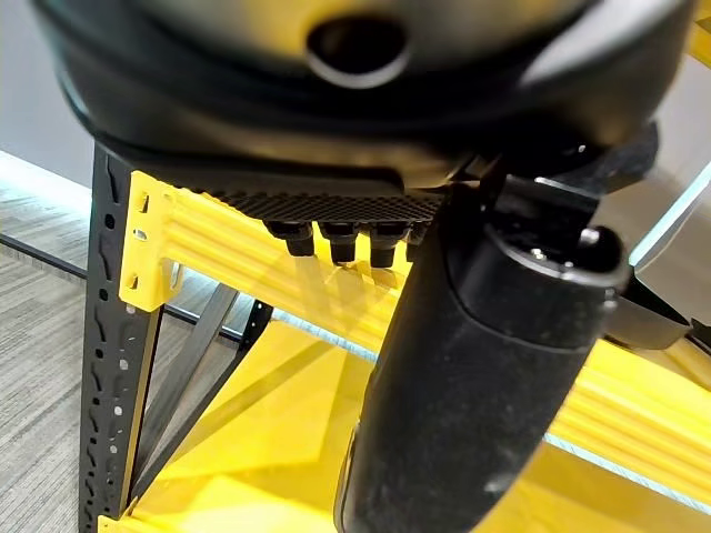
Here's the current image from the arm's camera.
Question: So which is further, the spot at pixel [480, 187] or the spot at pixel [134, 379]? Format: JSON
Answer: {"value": "spot at pixel [134, 379]"}

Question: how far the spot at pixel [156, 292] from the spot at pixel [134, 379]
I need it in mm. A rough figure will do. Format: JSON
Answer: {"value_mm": 133}

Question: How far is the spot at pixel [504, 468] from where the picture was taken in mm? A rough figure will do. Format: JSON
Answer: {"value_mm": 72}

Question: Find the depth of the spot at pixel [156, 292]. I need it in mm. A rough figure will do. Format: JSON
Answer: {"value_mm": 260}

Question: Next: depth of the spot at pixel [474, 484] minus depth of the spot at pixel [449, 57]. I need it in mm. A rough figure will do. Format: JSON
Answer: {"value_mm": 30}

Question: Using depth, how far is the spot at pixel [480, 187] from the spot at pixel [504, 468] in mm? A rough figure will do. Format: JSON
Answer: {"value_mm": 58}

